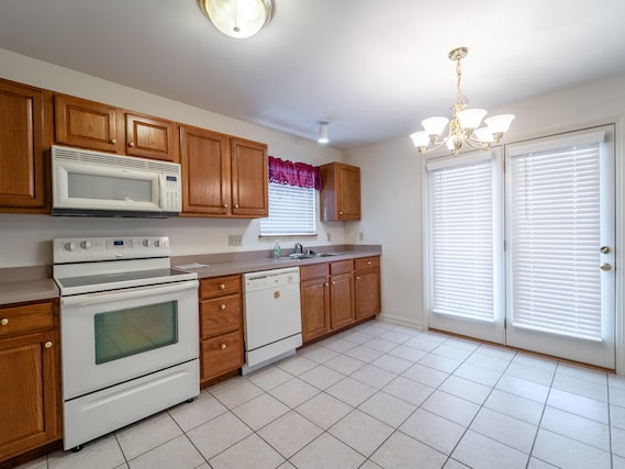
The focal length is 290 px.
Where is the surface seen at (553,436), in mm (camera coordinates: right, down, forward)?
(1421, 1193, 1712)

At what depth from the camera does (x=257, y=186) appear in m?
2.89

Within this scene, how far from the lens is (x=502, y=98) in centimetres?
272

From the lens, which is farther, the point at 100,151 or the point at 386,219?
the point at 386,219

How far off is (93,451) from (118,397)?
10.9 inches

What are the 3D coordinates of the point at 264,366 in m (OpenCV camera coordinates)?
(-0.44, 1.21, 2.62)

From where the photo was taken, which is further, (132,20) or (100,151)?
(100,151)

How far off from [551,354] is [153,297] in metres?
3.46

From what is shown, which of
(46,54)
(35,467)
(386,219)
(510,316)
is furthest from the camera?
(386,219)

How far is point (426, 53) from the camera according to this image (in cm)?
198

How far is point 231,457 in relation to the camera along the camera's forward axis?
1571mm

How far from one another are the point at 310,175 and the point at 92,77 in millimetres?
2323

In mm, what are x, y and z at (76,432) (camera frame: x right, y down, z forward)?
(-1332, 1114, 1597)

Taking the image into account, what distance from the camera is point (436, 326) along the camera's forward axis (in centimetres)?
347

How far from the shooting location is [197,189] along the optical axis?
96.2 inches

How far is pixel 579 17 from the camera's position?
1666 millimetres

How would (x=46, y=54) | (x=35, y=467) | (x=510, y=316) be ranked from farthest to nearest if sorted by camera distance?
1. (x=510, y=316)
2. (x=46, y=54)
3. (x=35, y=467)

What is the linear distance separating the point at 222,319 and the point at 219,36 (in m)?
1.98

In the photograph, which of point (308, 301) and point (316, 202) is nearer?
point (308, 301)

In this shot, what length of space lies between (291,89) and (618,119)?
8.79 ft

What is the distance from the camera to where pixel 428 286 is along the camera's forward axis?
3.51 metres

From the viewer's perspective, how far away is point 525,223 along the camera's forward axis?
2.80 metres

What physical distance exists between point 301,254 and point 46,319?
240cm
